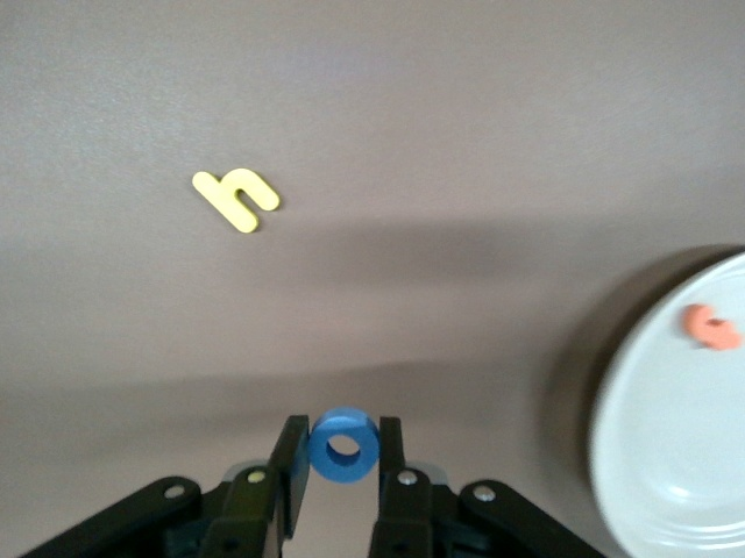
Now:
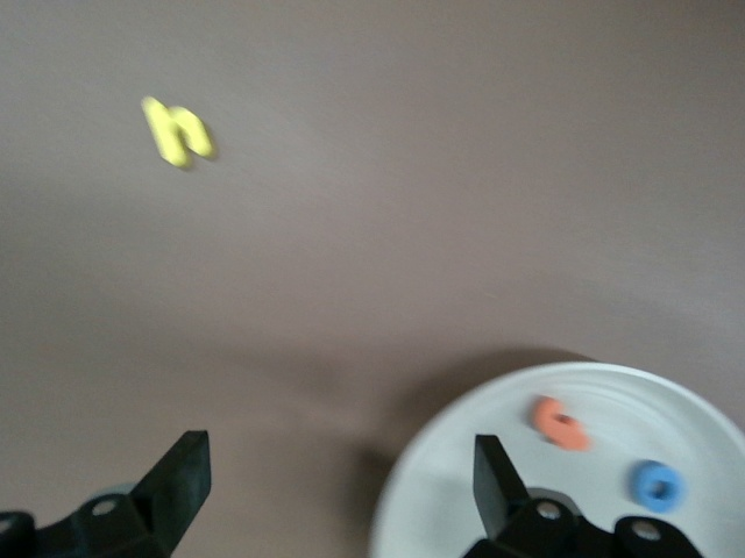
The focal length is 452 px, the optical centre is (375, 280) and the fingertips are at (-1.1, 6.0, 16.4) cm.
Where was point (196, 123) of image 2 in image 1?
[253, 178]
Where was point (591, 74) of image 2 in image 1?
out of view
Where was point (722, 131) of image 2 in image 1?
out of view
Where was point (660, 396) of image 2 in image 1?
out of view
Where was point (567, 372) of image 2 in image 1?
[721, 272]
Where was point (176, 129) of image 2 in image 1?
[235, 194]
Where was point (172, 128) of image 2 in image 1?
[232, 194]
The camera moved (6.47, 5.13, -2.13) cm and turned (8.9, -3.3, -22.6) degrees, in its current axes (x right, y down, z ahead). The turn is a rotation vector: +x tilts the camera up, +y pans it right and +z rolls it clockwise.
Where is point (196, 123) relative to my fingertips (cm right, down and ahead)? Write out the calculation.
In image 1: (253, 178)
Lens distortion: small
Without the rotation = (253, 178) rotated by (-8.9, 3.3, 22.6) degrees = (316, 217)
Shift in x = 316 − 196 = 120 px
Pixels from centre = 316 − 375 = -59 px
Depth = (focal length × move right − pixels from centre × move ahead) / shift = (452 × 6.47 − (-59) × (-2.13)) / 120 = (2924.44 − 125.67) / 120 = 2798.77 / 120 = 23.3 cm
Right of the camera ≈ -9.3 cm
Down from the camera ≈ -8.2 cm
From the fingertips = (right, down, depth) − fingertips = (-9.3, -8.2, 23.3) − (-1.1, 6.0, 16.4) = (-8.2, -14.2, 6.9) cm
Between the fingers? no
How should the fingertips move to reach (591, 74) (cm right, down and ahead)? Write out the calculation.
In image 1: out of view, so can't triangulate
Depth ≈ 23.2 cm
Right of the camera ≈ 11.2 cm
Down from the camera ≈ -10.7 cm
From the fingertips = (right, down, depth) − fingertips = (11.2, -10.7, 23.2) − (-1.1, 6.0, 16.4) = (12.3, -16.7, 6.8) cm
Between the fingers? no
